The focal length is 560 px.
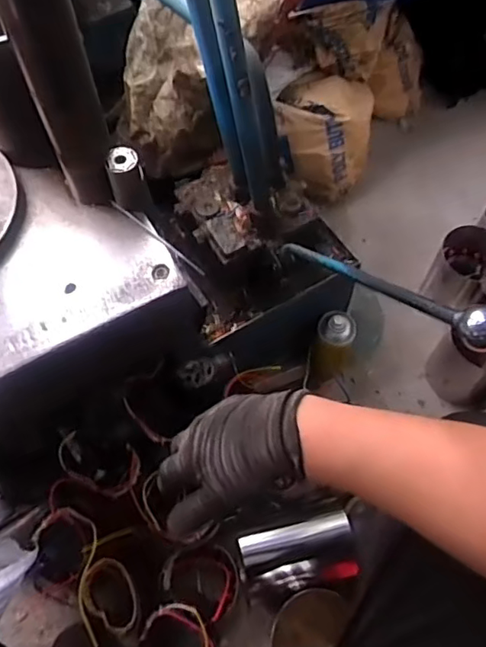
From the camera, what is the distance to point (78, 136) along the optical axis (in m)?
0.605

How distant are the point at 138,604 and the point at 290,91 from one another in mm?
976

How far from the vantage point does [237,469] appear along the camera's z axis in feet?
1.520

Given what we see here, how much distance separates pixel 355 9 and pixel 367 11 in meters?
0.040

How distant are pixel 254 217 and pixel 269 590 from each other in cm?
53.9

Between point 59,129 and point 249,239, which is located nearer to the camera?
point 59,129

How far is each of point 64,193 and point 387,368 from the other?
0.651 m

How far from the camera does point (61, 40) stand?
511 millimetres

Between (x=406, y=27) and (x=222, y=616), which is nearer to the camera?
(x=222, y=616)

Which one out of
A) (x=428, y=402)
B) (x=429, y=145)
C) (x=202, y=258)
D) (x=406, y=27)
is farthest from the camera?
(x=429, y=145)

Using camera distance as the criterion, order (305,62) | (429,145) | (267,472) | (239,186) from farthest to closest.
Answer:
(429,145) > (305,62) > (239,186) > (267,472)

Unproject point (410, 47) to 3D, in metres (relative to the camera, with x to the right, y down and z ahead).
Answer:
(0.398, -0.658, 1.294)

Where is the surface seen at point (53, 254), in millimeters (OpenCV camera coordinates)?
(-223, -81, 663)

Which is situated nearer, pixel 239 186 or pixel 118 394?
pixel 239 186

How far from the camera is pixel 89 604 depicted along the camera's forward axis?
82.8 cm

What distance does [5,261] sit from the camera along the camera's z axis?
0.659 meters

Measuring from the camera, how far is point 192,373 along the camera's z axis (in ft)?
2.684

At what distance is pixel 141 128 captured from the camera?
0.827 m

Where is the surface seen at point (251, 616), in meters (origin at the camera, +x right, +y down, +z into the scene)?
(0.013, 0.441, 0.880)

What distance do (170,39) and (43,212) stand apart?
0.339 metres

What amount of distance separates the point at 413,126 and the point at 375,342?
2.117 feet

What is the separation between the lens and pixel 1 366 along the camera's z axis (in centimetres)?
60.0

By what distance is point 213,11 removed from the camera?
0.538 m
